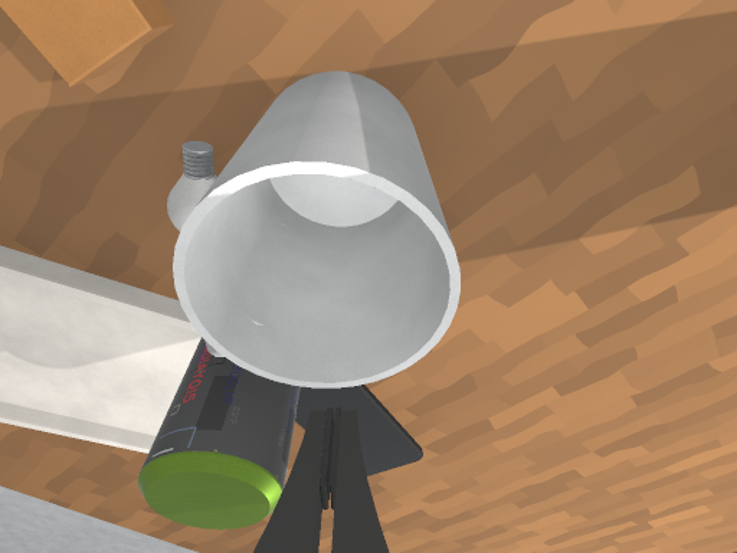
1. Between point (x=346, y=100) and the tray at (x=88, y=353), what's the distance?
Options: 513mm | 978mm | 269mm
269mm
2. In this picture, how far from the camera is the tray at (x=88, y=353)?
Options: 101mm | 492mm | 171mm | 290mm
290mm
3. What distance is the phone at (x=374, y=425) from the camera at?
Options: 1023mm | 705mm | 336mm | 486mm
336mm
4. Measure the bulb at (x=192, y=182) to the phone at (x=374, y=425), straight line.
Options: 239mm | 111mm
239mm
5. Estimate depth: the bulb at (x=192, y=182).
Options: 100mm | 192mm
192mm
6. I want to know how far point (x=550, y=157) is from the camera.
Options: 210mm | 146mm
210mm
